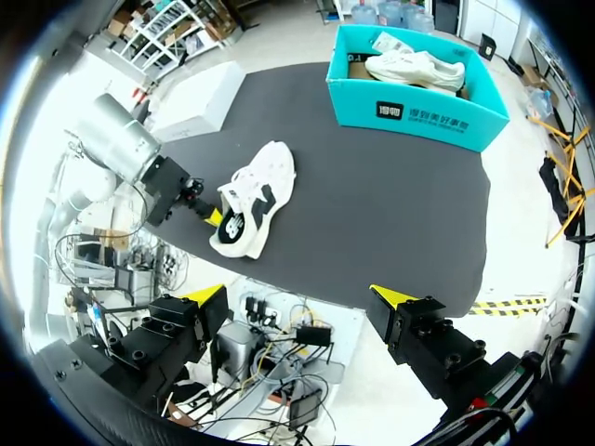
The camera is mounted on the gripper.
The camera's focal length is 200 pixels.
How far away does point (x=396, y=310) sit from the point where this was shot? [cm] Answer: About 7.9 cm
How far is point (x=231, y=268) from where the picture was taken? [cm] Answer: About 47.9 cm
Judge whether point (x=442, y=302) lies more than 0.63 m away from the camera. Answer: No
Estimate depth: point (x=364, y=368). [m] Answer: About 0.941 m
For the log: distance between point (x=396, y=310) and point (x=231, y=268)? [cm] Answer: About 46.4 cm
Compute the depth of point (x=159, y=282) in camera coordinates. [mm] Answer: About 1582 mm
